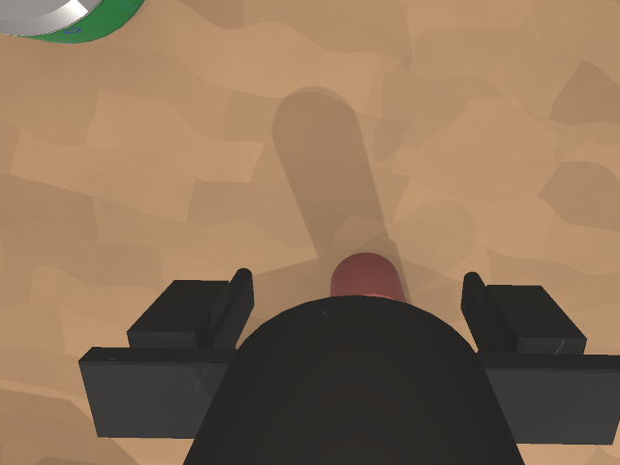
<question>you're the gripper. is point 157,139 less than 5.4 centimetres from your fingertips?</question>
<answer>No</answer>
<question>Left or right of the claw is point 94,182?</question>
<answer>Left for point 94,182.</answer>
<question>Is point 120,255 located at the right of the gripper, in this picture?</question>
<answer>No</answer>
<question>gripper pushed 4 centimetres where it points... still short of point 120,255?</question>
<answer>Yes</answer>
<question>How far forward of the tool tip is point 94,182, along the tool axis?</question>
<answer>I'd say 6.5 centimetres.</answer>
